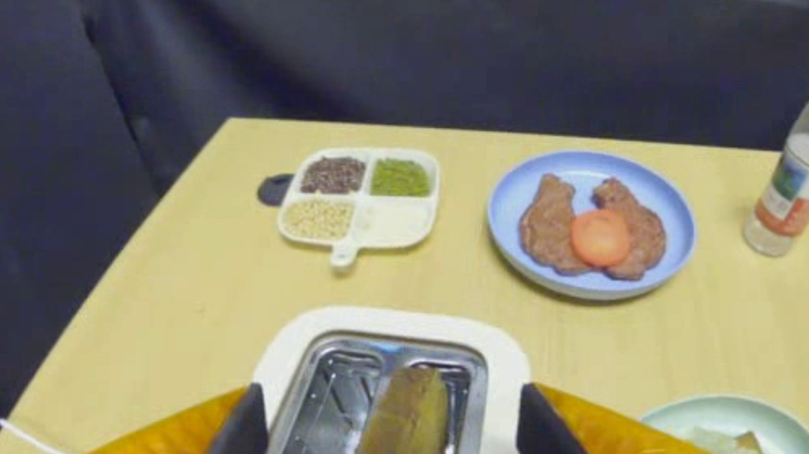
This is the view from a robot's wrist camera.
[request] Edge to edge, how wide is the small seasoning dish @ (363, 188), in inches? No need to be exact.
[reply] 6 inches
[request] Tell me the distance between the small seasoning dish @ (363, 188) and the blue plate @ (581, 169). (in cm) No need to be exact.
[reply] 24 centimeters
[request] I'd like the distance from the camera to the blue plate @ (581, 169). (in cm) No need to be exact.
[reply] 56 centimeters
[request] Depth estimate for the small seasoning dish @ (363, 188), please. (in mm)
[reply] 550 millimeters
